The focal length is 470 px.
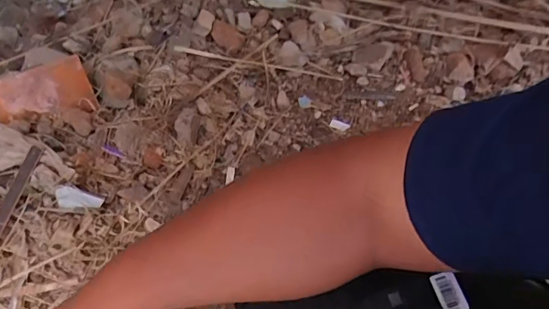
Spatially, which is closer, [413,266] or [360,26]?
[413,266]

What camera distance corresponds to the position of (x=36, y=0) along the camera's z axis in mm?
1254

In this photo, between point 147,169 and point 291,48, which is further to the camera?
point 291,48

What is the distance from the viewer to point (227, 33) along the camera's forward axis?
3.770ft

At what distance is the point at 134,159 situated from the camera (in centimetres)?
95.2

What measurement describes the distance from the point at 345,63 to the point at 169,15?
485mm

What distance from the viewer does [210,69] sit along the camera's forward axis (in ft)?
3.624

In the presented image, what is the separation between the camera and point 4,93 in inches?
36.25

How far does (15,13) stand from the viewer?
48.06 inches

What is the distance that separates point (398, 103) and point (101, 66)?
680mm

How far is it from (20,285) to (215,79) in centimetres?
59.4

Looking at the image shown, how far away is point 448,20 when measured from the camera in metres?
1.208

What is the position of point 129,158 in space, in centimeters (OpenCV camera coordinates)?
(-30.4, 0.8, 95.3)

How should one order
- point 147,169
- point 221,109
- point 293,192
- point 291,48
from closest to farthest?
1. point 293,192
2. point 147,169
3. point 221,109
4. point 291,48

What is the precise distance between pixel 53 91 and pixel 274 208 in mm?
796

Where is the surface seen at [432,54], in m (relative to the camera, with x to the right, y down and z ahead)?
(0.379, -0.244, 1.157)

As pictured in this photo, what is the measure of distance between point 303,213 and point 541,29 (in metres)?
1.112

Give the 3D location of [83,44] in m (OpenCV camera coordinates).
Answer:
(-0.468, -0.270, 1.097)

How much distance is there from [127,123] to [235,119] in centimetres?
23.5

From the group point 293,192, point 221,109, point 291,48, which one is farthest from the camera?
point 291,48

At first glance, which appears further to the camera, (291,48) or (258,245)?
(291,48)

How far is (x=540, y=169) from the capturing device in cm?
25.8

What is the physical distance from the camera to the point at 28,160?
85.1 centimetres
